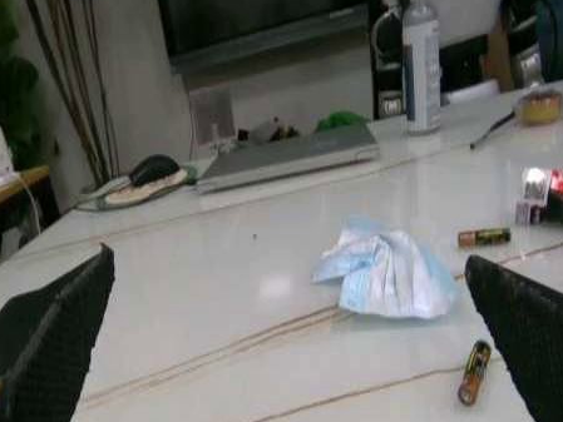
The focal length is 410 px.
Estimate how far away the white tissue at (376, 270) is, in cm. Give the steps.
True size ≈ 12.8 cm
Edges: (324, 254), (455, 296)
Apparent size = sqrt((455 - 324)^2 + (296 - 254)^2) = 138 px
Depth = focal length * true size / apparent size = 410 * 12.8 / 138 = 38.0 cm
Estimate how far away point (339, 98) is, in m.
2.35
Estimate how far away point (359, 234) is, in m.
0.42
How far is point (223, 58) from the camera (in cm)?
226.3
